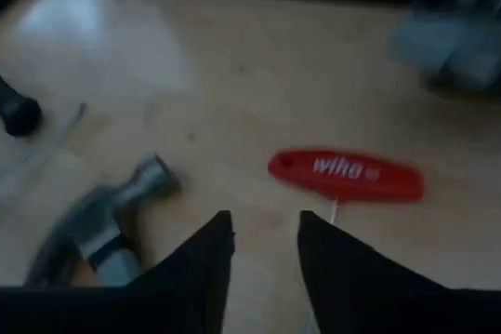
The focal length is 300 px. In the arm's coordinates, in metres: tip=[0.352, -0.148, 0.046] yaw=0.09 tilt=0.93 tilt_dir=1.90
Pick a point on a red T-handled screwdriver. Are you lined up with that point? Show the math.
Red T-handled screwdriver: at (348, 176)
Where the gripper would land if it went straight down: (286, 255)
Error right in the picture ≈ 0.035 m
Error up in the picture ≈ 0.035 m
Picture right, in the arm's axes = (cos(yaw), sin(yaw)) = (cos(0.09), sin(0.09)) = (0.996, 0.090)
Picture up, in the arm's axes = (-sin(yaw), cos(yaw)) = (-0.090, 0.996)
Move = error right * picture right + error up * picture up = 0.035 * (0.996, 0.090) + 0.035 * (-0.090, 0.996) = (0.032, 0.038) m
Target = tip + move = (0.352, -0.148) + (0.032, 0.038) = (0.384, -0.110) m
Distance to move = sqrt(0.032^2 + 0.038^2) = 0.050 m
Lined up (within 0.02 m)? 0.050 >= 0.02, so no
